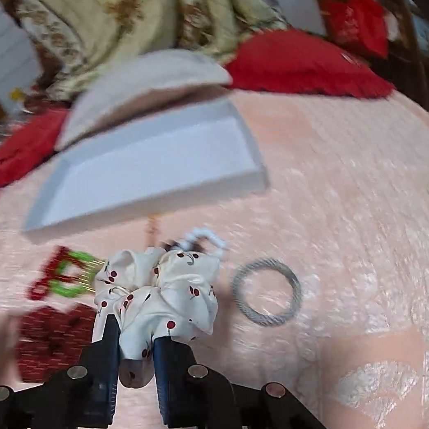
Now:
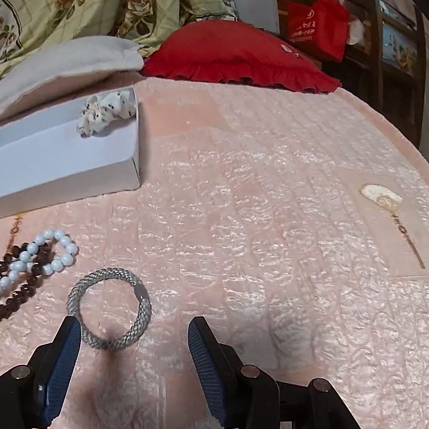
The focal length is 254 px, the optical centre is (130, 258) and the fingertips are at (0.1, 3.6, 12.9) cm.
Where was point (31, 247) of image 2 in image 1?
[184, 245]
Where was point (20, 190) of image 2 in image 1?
[148, 194]
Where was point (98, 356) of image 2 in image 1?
[264, 332]
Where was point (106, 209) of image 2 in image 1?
[243, 211]
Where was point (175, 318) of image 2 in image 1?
[320, 297]
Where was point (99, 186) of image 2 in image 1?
[228, 191]
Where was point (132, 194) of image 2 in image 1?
[262, 198]
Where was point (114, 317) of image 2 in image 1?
[272, 299]
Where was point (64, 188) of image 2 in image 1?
[197, 192]
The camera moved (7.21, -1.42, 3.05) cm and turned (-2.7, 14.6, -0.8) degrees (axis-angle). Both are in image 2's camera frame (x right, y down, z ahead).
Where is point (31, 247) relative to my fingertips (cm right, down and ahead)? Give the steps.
Match in image 1: (184, 245)
Lens distortion: too large to triangulate
Depth ≈ 19.7 cm
Right of the camera ≈ -8.1 cm
Down from the camera ≈ -0.9 cm
From the fingertips = (right, down, depth) - fingertips = (-8.1, -0.9, 19.7) - (0.1, 3.6, 12.9) = (-8.2, -4.5, 6.8) cm
Between the fingers? no
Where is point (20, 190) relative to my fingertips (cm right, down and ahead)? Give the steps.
Match in image 1: (148, 194)
Lens distortion: too large to triangulate
Depth ≈ 22.2 cm
Right of the camera ≈ -10.6 cm
Down from the camera ≈ -6.6 cm
From the fingertips = (right, down, depth) - fingertips = (-10.6, -6.6, 22.2) - (0.1, 3.6, 12.9) = (-10.7, -10.2, 9.3) cm
Between the fingers? no
